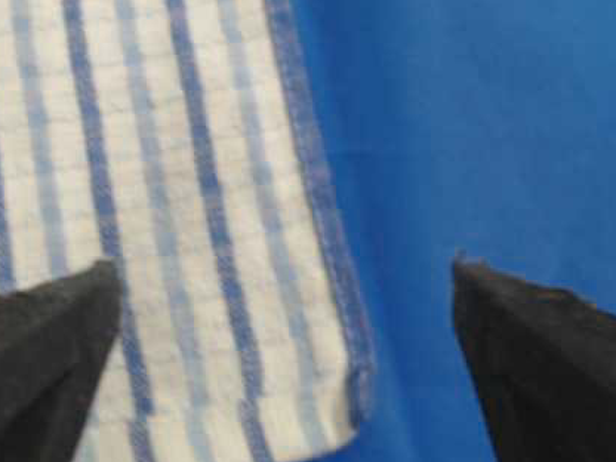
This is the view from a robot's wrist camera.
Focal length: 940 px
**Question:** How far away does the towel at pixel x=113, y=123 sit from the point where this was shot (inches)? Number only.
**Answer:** 9.0

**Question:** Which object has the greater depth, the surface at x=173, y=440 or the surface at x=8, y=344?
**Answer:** surface at x=173, y=440

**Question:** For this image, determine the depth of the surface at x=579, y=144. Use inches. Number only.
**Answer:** 9.3

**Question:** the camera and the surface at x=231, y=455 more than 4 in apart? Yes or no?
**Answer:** Yes

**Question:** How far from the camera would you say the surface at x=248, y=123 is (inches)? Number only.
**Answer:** 9.2

